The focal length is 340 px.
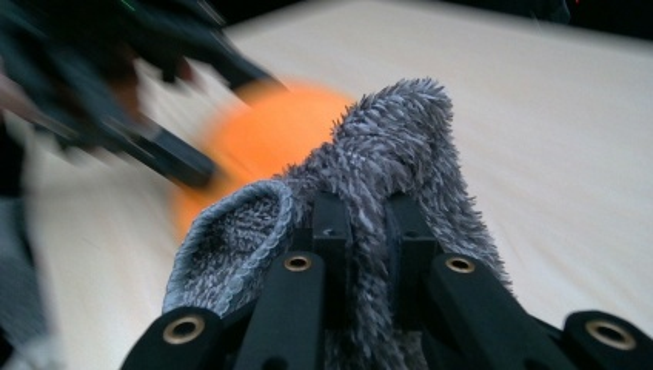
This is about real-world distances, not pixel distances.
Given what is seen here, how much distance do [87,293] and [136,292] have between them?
3.3cm

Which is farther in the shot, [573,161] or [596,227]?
[573,161]

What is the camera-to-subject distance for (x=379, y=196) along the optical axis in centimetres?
8.6

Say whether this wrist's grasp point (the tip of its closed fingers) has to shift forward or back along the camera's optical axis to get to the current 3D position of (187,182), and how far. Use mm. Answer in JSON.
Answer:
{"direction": "forward", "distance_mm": 38}

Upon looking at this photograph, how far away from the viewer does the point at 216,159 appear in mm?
133

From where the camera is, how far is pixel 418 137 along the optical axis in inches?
3.64

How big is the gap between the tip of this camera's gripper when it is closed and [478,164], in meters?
0.190

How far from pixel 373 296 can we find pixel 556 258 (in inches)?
6.93

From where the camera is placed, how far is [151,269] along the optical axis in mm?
221

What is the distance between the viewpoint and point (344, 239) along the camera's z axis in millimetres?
71

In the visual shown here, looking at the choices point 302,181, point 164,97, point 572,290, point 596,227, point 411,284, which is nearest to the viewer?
point 411,284

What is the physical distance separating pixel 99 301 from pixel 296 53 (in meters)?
0.373

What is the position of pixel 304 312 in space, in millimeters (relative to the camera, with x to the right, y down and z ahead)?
(-4, 21, 54)

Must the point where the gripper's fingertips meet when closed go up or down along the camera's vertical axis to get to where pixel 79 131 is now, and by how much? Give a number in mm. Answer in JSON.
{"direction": "up", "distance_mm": 29}

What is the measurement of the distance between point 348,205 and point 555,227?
0.193 meters

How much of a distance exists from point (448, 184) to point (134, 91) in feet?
0.636

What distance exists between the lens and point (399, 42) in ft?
1.487

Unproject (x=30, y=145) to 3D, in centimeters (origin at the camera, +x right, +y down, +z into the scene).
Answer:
(-31.1, -4.1, 35.0)

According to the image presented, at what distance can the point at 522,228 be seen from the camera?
216 millimetres

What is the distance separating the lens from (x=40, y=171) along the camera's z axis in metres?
0.314

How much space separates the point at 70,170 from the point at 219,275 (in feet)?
0.994

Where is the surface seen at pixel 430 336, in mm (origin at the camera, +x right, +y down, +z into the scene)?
(21, 30, 66)

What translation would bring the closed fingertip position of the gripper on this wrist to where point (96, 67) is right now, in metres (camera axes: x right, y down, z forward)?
(-0.127, -0.067, 0.058)

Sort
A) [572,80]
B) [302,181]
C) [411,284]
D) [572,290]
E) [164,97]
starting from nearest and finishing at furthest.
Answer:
[411,284], [302,181], [572,290], [572,80], [164,97]

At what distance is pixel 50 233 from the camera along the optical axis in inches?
9.96

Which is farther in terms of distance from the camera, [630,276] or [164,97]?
[164,97]
